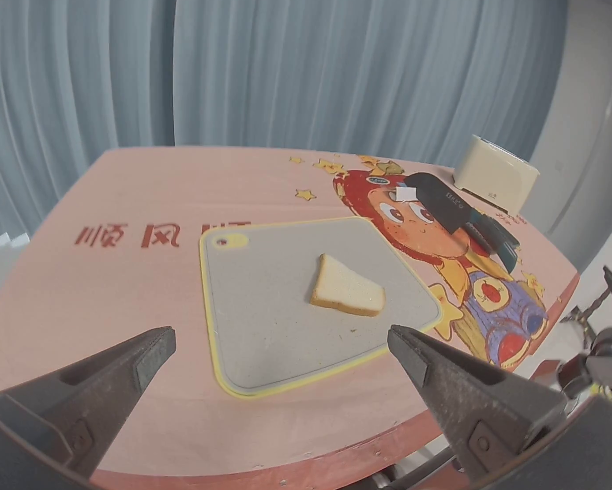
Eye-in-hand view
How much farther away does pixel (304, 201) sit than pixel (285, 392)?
0.213 meters
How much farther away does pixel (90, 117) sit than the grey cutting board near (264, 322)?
0.419 meters
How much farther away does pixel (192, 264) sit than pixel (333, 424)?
0.078 meters
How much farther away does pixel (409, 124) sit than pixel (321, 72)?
0.340 meters
